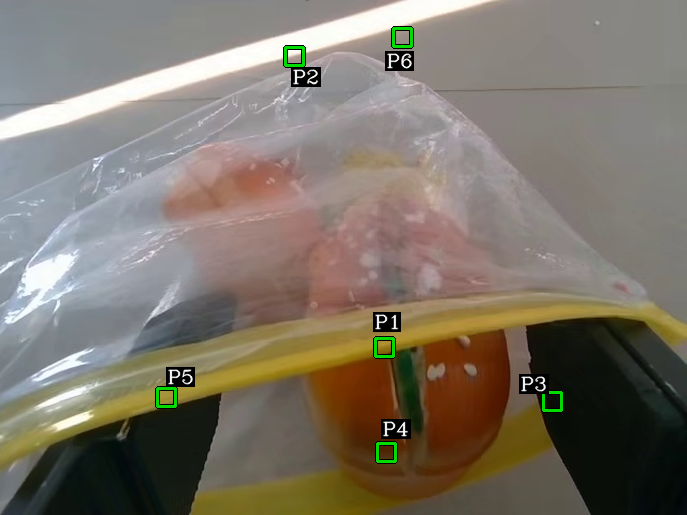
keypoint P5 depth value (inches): 2.4
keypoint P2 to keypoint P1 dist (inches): 9.1
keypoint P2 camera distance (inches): 9.8
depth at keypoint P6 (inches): 9.0
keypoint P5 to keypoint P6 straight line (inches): 9.0
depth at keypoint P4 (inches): 3.1
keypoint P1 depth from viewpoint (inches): 2.5
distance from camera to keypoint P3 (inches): 3.1
